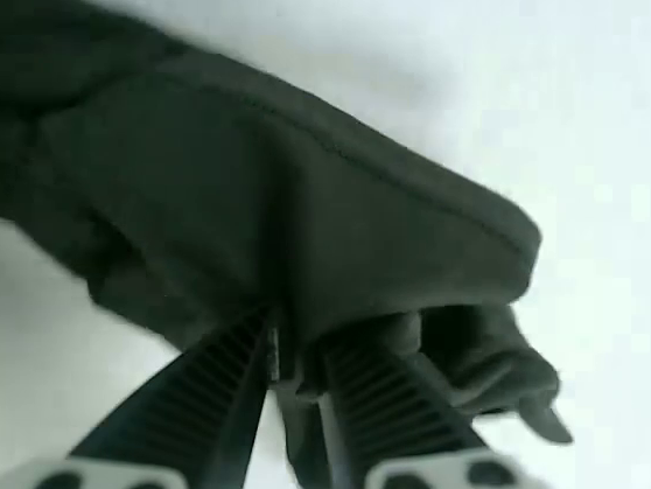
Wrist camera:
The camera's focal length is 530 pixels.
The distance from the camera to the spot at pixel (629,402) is 8.7 inches.
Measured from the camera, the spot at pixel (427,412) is 3.6 inches away.
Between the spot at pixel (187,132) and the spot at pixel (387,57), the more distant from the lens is the spot at pixel (387,57).
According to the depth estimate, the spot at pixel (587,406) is 8.7 inches from the camera.
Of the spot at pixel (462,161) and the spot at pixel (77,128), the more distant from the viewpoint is the spot at pixel (462,161).
